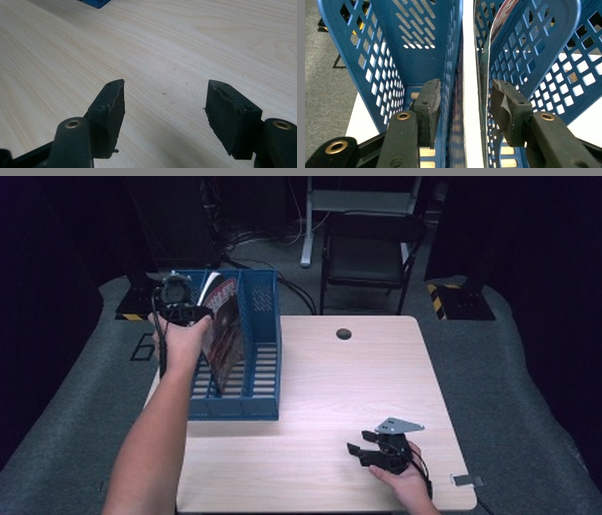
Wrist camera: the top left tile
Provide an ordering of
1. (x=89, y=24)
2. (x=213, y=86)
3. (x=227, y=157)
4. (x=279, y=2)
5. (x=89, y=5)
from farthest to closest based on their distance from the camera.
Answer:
(x=89, y=5)
(x=89, y=24)
(x=279, y=2)
(x=227, y=157)
(x=213, y=86)

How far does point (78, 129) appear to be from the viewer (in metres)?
0.064

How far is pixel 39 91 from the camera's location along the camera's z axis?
0.184 metres

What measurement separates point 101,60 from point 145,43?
2.05 inches

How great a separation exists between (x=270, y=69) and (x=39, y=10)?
0.327 meters

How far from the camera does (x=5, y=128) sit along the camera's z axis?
0.546 ft

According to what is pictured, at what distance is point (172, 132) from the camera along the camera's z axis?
0.442 ft

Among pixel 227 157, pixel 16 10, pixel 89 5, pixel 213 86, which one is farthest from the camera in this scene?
pixel 16 10

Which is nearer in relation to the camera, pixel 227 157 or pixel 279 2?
pixel 227 157

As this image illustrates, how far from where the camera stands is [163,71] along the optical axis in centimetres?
16.7

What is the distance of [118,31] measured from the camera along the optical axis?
0.212 m

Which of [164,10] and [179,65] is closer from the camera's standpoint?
[179,65]

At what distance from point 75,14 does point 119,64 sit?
0.130 m

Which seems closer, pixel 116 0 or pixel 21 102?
pixel 21 102

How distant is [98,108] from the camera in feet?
0.229

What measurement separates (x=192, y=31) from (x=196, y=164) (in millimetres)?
133

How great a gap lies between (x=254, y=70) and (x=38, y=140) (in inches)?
7.77

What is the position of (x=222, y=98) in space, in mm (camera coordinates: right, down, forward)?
(33, 7, 78)

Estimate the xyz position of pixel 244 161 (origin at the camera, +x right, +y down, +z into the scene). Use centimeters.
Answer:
(6.4, 5.1, 11.5)

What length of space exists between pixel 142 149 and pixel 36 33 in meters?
0.227

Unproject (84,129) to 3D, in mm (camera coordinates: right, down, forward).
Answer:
(-23, 16, 64)

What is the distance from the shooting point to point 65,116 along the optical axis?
0.528 ft

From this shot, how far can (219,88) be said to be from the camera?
83 millimetres
